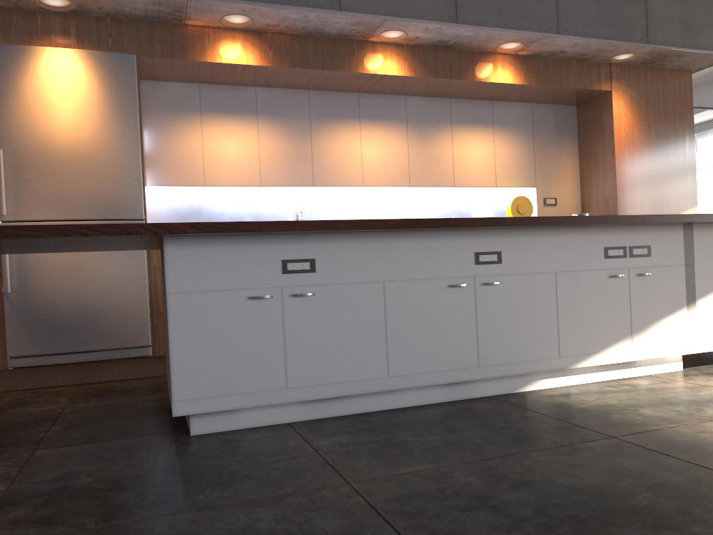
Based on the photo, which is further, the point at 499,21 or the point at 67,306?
the point at 499,21

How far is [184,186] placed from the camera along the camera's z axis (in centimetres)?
531

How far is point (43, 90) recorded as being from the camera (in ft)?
14.4

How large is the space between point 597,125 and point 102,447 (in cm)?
564

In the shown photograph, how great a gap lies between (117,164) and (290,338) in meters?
2.51

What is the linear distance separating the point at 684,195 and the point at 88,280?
5799mm

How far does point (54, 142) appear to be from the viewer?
441 centimetres

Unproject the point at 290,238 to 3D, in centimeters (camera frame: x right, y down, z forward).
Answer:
(-44, -20, 294)

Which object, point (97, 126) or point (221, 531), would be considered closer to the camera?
point (221, 531)

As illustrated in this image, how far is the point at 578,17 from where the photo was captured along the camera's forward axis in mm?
5503

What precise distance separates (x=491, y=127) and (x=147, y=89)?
3.32 metres

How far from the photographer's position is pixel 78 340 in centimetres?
445

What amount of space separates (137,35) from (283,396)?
3.29 meters

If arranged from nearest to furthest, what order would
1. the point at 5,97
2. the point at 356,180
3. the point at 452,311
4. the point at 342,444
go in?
the point at 342,444
the point at 452,311
the point at 5,97
the point at 356,180

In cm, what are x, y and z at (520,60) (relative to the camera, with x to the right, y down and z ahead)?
(131, -210, 587)

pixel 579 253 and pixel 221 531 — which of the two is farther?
pixel 579 253

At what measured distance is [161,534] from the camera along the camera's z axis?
5.64 feet

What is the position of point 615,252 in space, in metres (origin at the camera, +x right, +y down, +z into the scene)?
(1.36, -0.17, 3.61)

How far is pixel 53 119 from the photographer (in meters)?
4.41

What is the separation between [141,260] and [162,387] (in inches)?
40.5

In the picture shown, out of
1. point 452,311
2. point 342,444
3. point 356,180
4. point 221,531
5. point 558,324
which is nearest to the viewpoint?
point 221,531

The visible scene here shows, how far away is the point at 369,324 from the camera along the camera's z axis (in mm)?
3072

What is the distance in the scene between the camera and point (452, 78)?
5612mm
